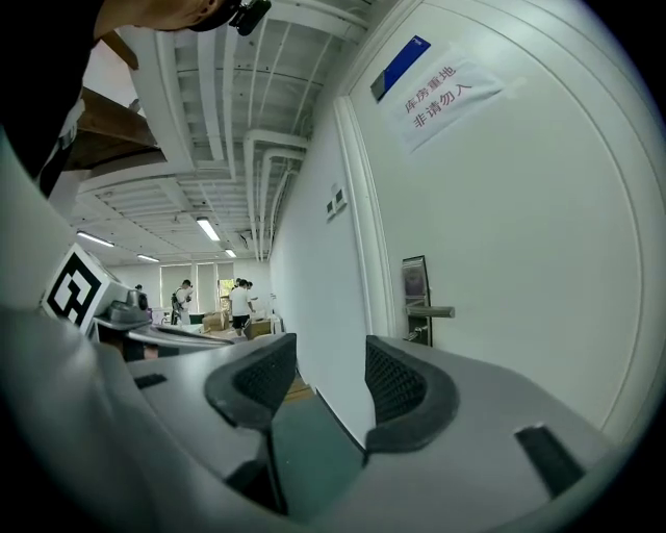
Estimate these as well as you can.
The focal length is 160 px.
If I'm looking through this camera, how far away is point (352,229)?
64.1 cm

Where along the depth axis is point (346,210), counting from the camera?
68.1 cm

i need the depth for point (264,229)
290.1 cm

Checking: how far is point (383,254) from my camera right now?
48.7 cm

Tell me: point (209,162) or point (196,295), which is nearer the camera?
Point (209,162)

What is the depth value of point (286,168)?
135.8 cm

